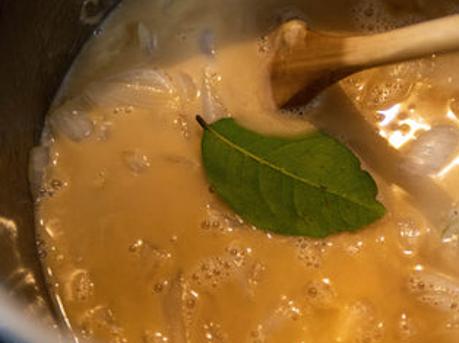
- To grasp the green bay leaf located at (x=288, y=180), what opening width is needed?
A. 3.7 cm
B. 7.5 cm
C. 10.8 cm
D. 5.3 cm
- A.
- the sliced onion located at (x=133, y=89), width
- 1.4 cm
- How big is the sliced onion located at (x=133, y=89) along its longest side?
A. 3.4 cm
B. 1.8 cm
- A.
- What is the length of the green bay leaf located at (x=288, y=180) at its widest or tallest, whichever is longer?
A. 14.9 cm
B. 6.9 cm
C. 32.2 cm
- B.
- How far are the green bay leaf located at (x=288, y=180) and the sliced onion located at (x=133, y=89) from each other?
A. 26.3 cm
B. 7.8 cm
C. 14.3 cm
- B.
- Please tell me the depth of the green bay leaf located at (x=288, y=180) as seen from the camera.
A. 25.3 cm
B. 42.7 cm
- B.
